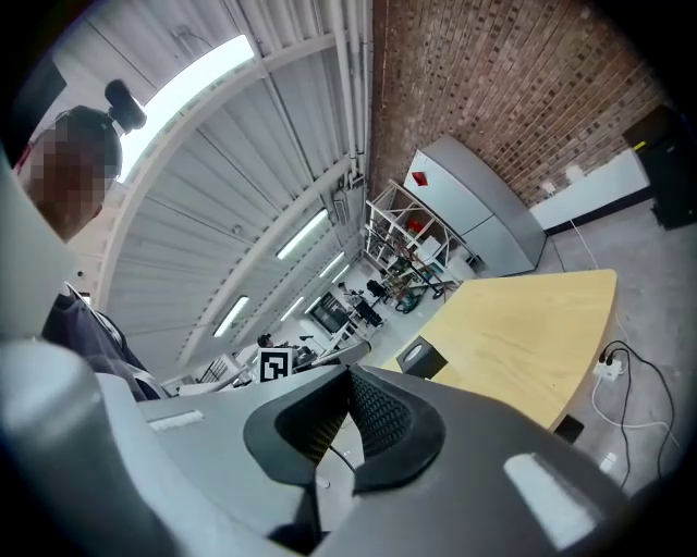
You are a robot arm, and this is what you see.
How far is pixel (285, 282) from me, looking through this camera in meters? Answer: 4.45 m
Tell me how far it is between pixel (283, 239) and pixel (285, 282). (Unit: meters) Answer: 1.67 m
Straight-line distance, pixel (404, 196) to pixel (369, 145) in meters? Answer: 1.04 m
